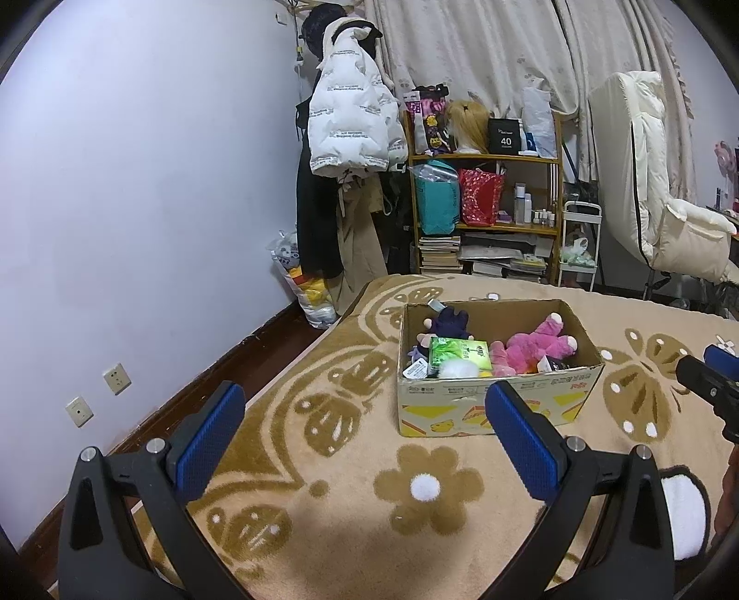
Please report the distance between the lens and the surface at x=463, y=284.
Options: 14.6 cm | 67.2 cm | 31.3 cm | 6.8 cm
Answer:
67.2 cm
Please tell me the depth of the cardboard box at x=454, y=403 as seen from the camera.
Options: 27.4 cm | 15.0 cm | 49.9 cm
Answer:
27.4 cm
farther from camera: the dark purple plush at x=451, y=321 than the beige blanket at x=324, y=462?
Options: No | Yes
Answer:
Yes
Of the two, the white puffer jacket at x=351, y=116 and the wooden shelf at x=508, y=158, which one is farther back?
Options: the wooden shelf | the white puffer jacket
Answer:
the wooden shelf
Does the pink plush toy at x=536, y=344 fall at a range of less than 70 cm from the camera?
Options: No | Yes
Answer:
Yes
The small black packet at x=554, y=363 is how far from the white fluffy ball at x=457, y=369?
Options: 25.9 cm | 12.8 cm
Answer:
12.8 cm
